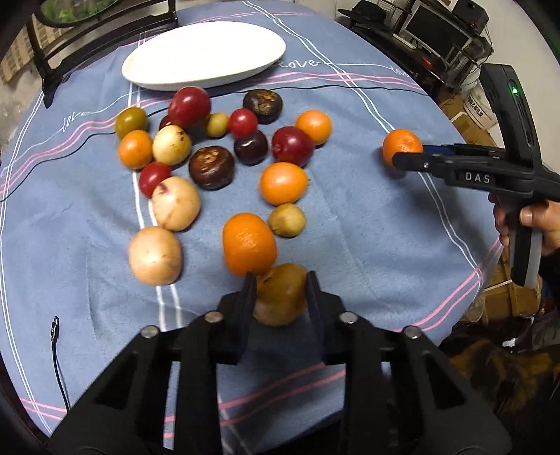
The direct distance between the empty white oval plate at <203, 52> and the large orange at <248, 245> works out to 337 mm.
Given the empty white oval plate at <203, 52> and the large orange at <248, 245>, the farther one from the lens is the empty white oval plate.
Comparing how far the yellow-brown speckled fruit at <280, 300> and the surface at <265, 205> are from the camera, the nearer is the yellow-brown speckled fruit at <280, 300>.
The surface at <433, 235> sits 200 mm from the camera.
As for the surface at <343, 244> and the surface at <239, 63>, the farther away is the surface at <239, 63>.
